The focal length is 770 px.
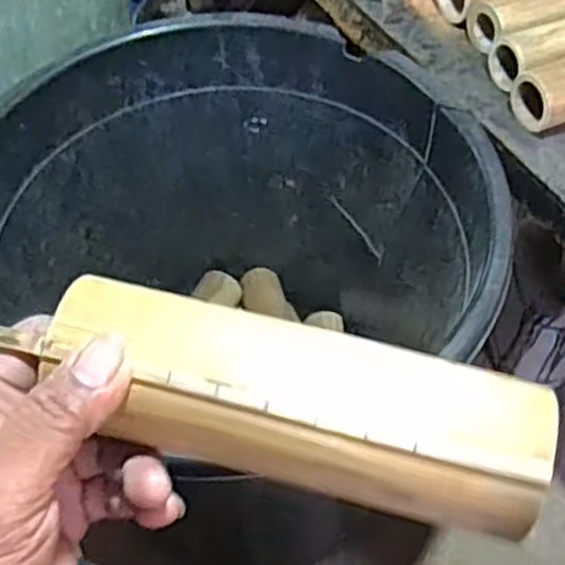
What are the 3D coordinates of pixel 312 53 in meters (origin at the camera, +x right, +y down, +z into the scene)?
(0.032, -0.239, 0.798)

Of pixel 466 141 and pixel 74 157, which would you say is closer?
pixel 466 141

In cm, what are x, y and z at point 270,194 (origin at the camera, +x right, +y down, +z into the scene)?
(-1.4, -11.2, 98.5)

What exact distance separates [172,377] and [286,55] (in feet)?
2.02

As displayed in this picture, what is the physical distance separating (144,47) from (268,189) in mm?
249

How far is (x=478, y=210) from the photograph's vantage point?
0.69m

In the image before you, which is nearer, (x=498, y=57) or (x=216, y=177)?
(x=498, y=57)

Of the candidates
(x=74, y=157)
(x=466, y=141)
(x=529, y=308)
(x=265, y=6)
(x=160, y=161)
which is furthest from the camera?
(x=265, y=6)

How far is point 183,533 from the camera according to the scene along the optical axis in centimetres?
79.5

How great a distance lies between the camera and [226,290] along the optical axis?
1.06m

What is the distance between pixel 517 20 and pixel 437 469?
588 millimetres

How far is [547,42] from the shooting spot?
0.70 metres

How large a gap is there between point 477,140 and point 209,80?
1.048 ft

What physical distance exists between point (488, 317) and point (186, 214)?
1.648 feet

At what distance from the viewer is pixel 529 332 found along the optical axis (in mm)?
1028

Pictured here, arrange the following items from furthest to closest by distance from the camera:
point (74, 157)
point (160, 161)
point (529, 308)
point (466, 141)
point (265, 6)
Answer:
1. point (265, 6)
2. point (529, 308)
3. point (160, 161)
4. point (74, 157)
5. point (466, 141)

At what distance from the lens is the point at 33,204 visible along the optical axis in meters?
0.79

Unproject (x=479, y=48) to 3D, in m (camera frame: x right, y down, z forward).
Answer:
(0.200, -0.237, 0.765)

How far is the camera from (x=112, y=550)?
768 mm

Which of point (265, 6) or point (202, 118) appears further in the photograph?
point (265, 6)

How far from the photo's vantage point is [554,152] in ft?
2.28

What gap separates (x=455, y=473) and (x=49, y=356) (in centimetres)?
14.4

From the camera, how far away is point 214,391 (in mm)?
264
